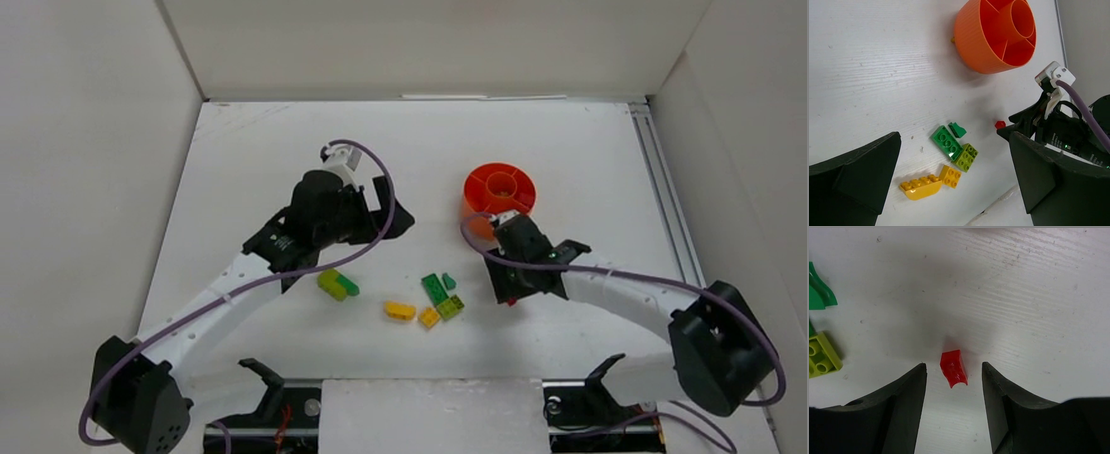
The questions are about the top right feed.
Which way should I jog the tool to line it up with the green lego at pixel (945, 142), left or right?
left

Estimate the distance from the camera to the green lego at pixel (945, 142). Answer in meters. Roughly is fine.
0.33

